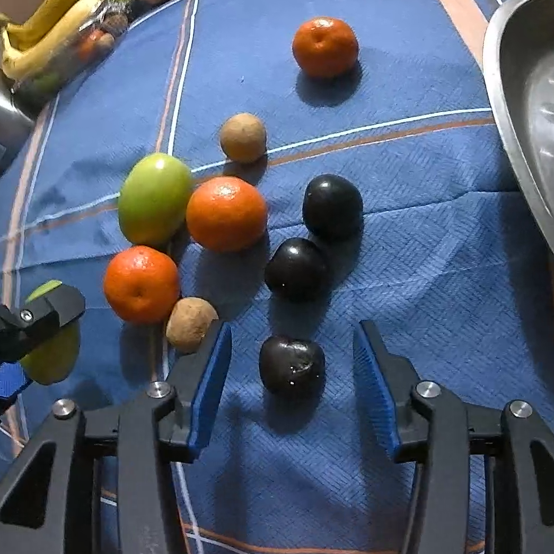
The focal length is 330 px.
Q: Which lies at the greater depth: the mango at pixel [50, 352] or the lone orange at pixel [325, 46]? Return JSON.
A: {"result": "lone orange"}
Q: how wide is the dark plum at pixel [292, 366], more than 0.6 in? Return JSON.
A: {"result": true}
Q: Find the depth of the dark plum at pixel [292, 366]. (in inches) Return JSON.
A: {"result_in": 4.7}
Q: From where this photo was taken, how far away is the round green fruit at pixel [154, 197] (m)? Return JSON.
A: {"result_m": 0.150}
